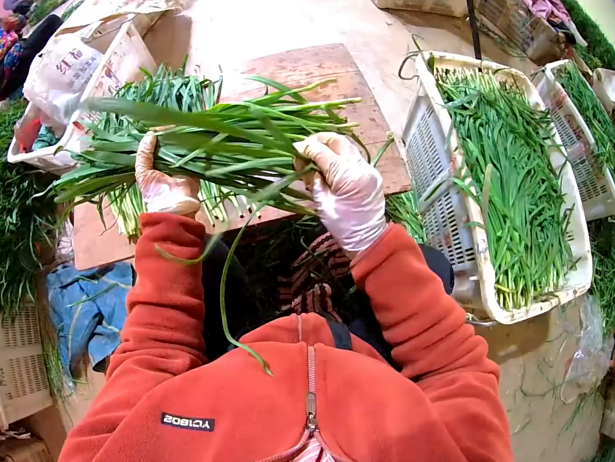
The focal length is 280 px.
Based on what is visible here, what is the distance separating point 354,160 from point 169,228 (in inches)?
8.21

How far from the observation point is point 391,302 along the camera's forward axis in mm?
277

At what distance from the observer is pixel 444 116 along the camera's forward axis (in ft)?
1.78

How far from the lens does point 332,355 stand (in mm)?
242

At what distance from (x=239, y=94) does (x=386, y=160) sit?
35.4cm

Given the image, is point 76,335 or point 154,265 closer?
point 154,265

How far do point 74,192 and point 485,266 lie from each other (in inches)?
27.84

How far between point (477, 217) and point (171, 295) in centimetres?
55.8

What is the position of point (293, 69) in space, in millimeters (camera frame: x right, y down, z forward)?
(-20, -394, 598)

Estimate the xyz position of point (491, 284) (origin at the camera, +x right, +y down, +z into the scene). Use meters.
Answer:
(0.374, 0.097, 0.463)

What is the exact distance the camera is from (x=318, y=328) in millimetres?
389

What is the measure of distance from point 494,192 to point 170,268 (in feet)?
2.11

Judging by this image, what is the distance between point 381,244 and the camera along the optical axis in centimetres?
26.9

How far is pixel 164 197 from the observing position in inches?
11.53

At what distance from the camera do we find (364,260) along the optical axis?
273 mm

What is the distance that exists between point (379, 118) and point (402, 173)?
134 millimetres

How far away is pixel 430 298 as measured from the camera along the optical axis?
0.27m

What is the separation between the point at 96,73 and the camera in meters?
0.63

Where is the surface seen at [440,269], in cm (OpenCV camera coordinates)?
(20.6, 5.5, 39.1)
